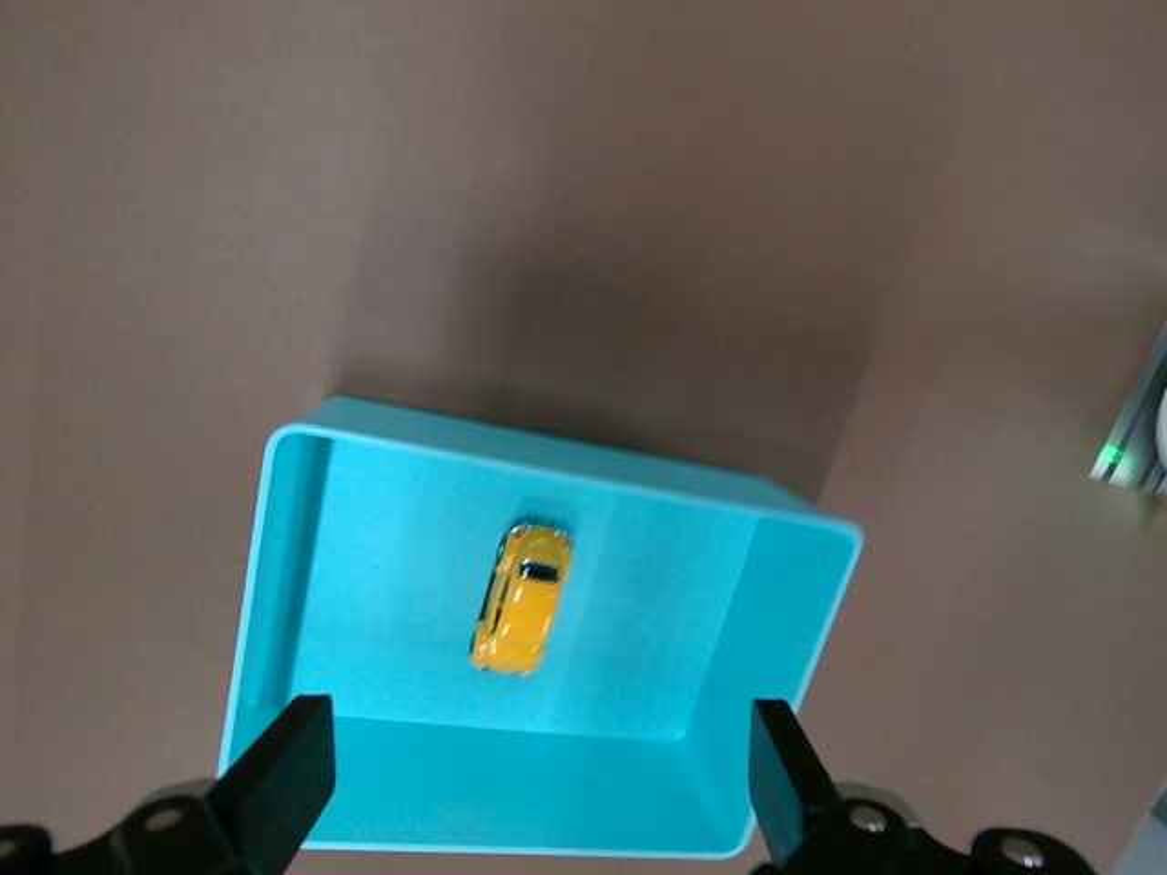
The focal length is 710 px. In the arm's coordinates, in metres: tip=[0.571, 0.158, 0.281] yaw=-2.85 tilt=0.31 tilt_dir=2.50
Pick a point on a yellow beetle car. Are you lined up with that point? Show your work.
Yellow beetle car: at (533, 566)
Where the gripper would land: (482, 394)
Gap right in the picture ≈ 0.023 m
Gap up in the picture ≈ -0.106 m
Picture right, in the arm's axes = (cos(yaw), sin(yaw)) = (cos(-2.85), sin(-2.85)) = (-0.958, -0.287)
Picture up, in the arm's axes = (-sin(yaw), cos(yaw)) = (0.287, -0.958)
Move = gap right × picture right + gap up × picture up = 0.023 × (-0.958, -0.287) + (-0.106) × (0.287, -0.958) = (-0.052, 0.095) m
New position = tip + move = (0.571, 0.158) + (-0.052, 0.095) = (0.519, 0.253) m
Length of the move = √((-0.052)² + 0.095²) = 0.108 m
Lined up (within 0.02 m)? 0.108 ≥ 0.02, so no
